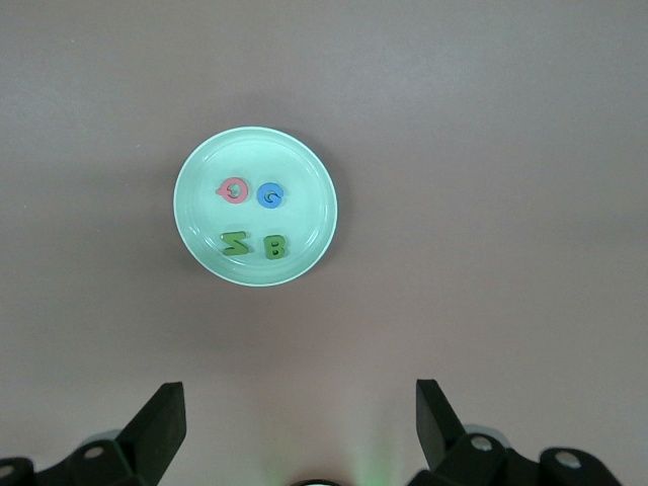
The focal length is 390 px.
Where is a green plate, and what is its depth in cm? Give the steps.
Position in the image: (255, 203)
Edges: (174, 206), (336, 206)
Apparent size = 336 - 174 = 162 px
Physical size ≈ 19.7 cm
Depth = focal length * physical size / apparent size = 390 * 19.7 / 162 = 47.4 cm
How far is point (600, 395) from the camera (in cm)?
59.4
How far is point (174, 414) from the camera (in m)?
0.140
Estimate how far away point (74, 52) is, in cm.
44.3
